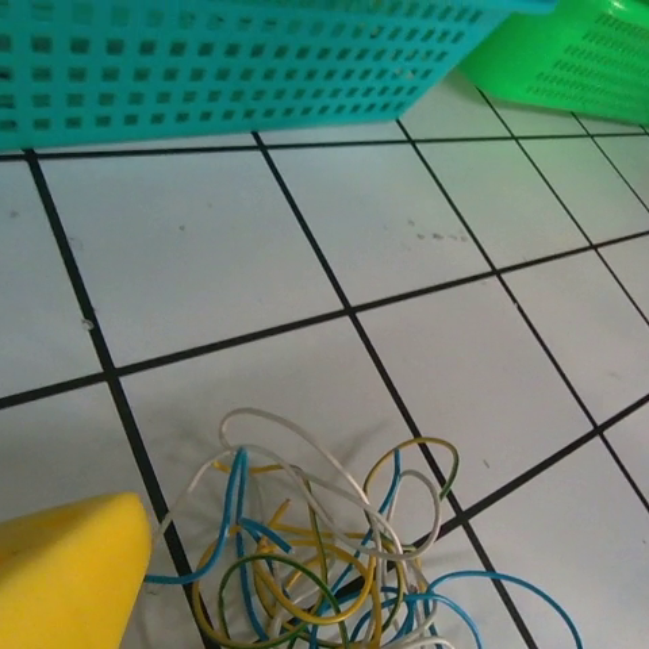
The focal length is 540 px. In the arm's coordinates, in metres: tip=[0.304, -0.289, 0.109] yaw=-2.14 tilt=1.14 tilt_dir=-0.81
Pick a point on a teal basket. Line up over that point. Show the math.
Teal basket: at (65, 70)
Going straight down, the gripper lands at: (272, 597)
Gap right in the image ≈ -0.102 m
Gap up in the image ≈ 0.145 m
Image right, in the arm's axes = (cos(yaw), sin(yaw)) = (cos(-2.14), sin(-2.14)) = (-0.539, -0.842)
Image up, in the arm's axes = (-sin(yaw), cos(yaw)) = (0.842, -0.539)
Move = gap right · image right + gap up · image up = -0.102 · (-0.539, -0.842) + 0.145 · (0.842, -0.539) = (0.177, 0.008) m
Target = tip + move = (0.304, -0.289) + (0.177, 0.008) = (0.481, -0.281) m
Distance to move = √(0.177² + 0.008²) = 0.177 m
Lined up before moving (within 0.02 m)? 0.177 ≥ 0.02, so no
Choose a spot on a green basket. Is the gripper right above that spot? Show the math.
Green basket: at (641, 61)
Going straight down, the gripper lands at: (272, 597)
Gap right in the image ≈ 0.190 m
Gap up in the image ≈ 0.339 m
Image right, in the arm's axes = (cos(yaw), sin(yaw)) = (cos(-2.14), sin(-2.14)) = (-0.539, -0.842)
Image up, in the arm's axes = (-sin(yaw), cos(yaw)) = (0.842, -0.539)
Move = gap right · image right + gap up · image up = 0.190 · (-0.539, -0.842) + 0.339 · (0.842, -0.539) = (0.183, -0.343) m
Target = tip + move = (0.304, -0.289) + (0.183, -0.343) = (0.487, -0.632) m
Distance to move = √(0.183² + (-0.343)²) = 0.389 m
Lined up (within 0.02 m)? 0.389 ≥ 0.02, so no
